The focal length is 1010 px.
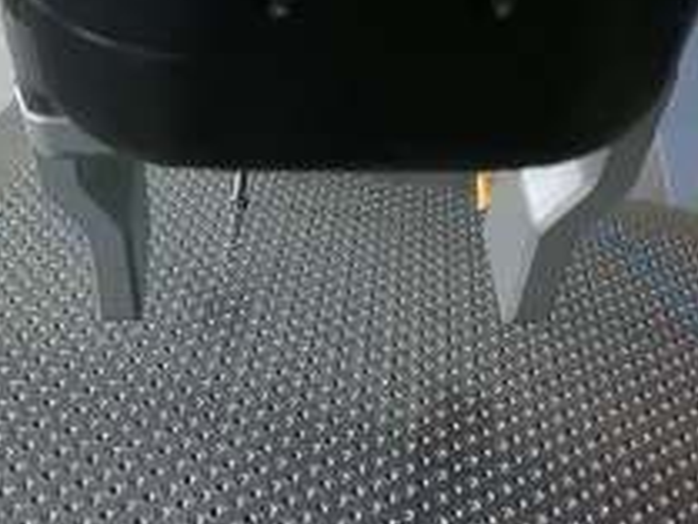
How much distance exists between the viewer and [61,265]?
0.763 m

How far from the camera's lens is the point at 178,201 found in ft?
2.873

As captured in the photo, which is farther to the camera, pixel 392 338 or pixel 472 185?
pixel 472 185

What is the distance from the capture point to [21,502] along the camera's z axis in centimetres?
55.9

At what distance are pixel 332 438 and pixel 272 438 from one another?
40 mm

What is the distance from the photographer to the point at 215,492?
0.596 metres

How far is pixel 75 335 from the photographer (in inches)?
27.28

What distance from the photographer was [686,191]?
1121mm

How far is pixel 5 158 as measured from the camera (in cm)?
88.3

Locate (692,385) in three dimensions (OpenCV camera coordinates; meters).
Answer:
(0.253, 0.091, 0.785)

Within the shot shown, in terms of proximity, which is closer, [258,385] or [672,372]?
[258,385]

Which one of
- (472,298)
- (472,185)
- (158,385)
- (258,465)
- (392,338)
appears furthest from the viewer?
(472,185)

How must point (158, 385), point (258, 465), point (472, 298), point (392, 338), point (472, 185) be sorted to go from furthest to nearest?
point (472, 185) → point (472, 298) → point (392, 338) → point (158, 385) → point (258, 465)

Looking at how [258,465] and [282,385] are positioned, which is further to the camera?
[282,385]

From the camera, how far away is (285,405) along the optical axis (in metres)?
0.675

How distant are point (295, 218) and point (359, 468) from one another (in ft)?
1.010

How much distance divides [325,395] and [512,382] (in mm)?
143

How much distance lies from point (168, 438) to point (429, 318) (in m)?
0.252

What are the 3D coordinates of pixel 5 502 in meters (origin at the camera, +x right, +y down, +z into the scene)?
(-0.193, 0.135, 0.557)

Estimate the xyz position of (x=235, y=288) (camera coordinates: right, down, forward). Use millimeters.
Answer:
(-87, 21, 778)

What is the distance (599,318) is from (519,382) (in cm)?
12.9

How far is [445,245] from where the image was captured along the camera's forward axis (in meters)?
0.897

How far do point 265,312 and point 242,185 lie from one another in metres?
0.184
